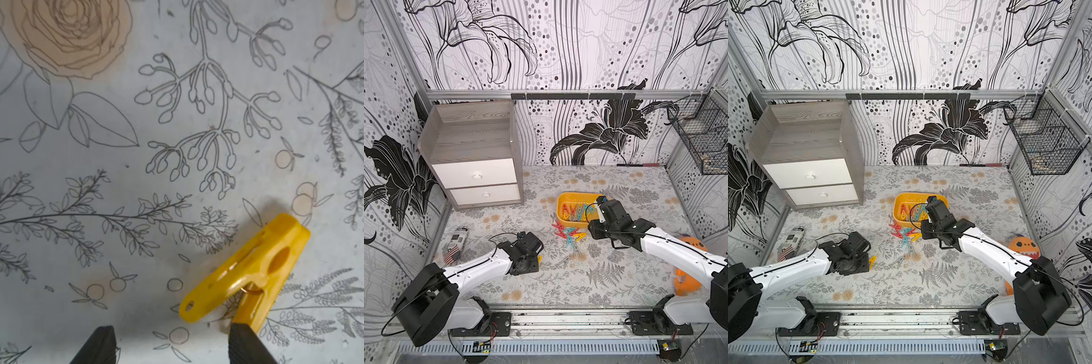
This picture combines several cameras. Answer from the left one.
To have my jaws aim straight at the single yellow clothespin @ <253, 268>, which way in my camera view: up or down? up
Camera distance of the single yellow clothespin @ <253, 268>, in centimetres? 9.2 cm
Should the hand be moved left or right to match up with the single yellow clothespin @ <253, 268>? right
